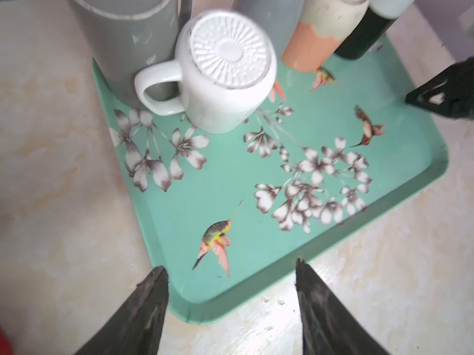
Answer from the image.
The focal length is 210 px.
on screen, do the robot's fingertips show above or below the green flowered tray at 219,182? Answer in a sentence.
The robot's fingertips appear below the green flowered tray at 219,182 in the photo.
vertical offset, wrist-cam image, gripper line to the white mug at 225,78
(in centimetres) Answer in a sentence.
The up/down offset of the white mug at 225,78 from the tool axis, in the end effector's frame, is 6.6 cm up.
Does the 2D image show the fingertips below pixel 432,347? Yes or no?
No.
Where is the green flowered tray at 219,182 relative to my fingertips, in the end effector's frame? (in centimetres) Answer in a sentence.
It's 1.1 cm to the left, 4.2 cm down and 14.3 cm forward.
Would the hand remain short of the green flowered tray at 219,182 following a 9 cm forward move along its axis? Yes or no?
Yes.
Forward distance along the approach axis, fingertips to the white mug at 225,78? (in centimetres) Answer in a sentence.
The white mug at 225,78 lies ahead of the gripper tips, along the gripper axis, by 12.1 cm.
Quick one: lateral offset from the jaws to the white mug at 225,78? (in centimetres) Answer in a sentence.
The off-center distance of the white mug at 225,78 from the gripper centerline is 0.3 cm to the left.
